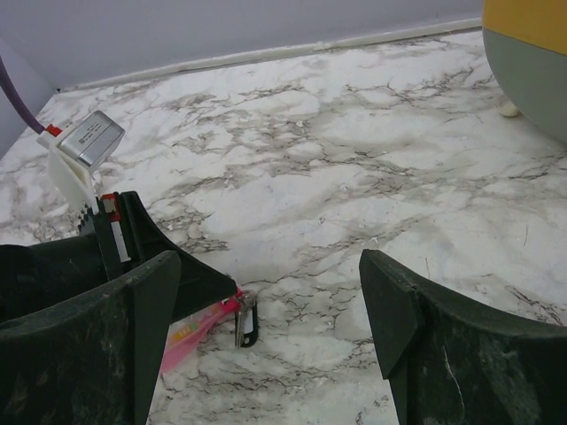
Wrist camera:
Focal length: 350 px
Estimate depth: the spot at (409, 108). In cm, please. No need to be exact. Answer: Approximately 40 cm
So how far is the spot at (3, 268) from the spot at (409, 108), in cm? No need to be exact. Answer: Approximately 40 cm
Can you see whether the spot at (3, 268) or the spot at (307, 220) is farther from the camera? Answer: The spot at (307, 220)
